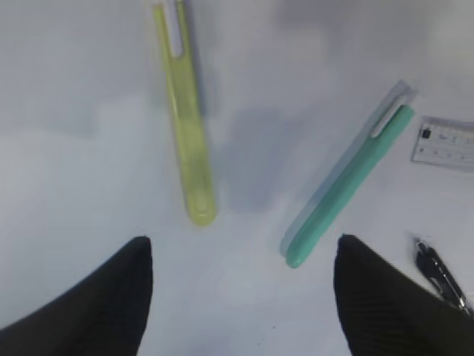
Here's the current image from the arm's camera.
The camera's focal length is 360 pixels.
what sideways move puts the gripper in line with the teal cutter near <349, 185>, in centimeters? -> 6.4 centimeters right to line up with the teal cutter near <349, 185>.
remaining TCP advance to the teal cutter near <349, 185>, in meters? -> Something like 0.099 meters.
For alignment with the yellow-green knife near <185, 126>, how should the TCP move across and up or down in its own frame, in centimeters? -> Aligning the claw with the yellow-green knife near <185, 126> in the gripper frame takes 3.0 centimeters left and 2.4 centimeters up.
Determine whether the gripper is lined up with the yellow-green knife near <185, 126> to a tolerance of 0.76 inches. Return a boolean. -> False
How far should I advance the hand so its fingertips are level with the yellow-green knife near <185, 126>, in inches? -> The yellow-green knife near <185, 126>: 3.4 inches.
